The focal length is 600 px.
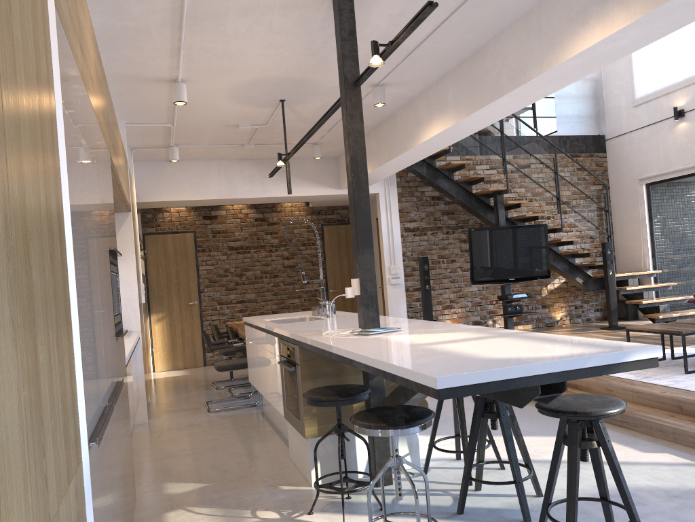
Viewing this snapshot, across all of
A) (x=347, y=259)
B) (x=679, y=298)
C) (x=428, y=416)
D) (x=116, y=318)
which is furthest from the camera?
(x=347, y=259)

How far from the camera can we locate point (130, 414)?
4145 mm

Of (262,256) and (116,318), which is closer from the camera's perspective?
(116,318)

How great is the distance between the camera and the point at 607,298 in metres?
8.34

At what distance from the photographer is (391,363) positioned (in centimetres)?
208

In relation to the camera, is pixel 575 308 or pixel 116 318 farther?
pixel 575 308

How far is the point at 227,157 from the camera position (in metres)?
7.72

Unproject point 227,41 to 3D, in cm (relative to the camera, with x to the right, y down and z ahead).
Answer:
(-81, -155, 407)

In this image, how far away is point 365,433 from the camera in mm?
2393

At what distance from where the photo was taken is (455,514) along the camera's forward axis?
9.78 feet

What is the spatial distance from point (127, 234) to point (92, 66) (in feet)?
10.7

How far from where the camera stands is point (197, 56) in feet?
14.1

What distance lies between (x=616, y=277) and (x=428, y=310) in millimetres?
2830

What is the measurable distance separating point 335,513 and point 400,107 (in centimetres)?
416

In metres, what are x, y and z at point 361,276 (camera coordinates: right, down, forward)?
(0.08, 0.04, 3.46)

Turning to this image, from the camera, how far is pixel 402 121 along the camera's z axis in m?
6.08

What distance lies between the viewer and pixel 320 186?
324 inches

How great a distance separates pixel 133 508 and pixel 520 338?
6.76ft

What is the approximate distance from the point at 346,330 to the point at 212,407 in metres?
3.17

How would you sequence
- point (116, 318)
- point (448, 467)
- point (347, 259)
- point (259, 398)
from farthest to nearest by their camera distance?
point (347, 259), point (259, 398), point (448, 467), point (116, 318)

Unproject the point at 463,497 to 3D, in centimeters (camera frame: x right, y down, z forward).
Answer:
(58, 112, 298)

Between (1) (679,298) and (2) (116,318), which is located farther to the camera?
(1) (679,298)

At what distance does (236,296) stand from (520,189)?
4.71 metres
